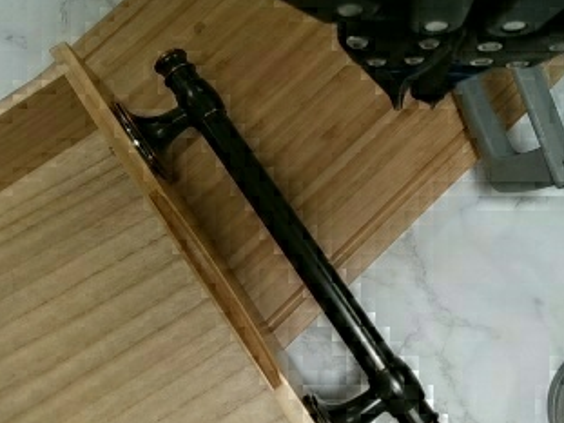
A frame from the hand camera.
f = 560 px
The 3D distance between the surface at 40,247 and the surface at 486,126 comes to 34 centimeters.
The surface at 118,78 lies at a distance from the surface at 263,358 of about 26 centimeters.
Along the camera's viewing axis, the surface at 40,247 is 43 centimeters out.
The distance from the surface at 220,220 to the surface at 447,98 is 20 centimeters.
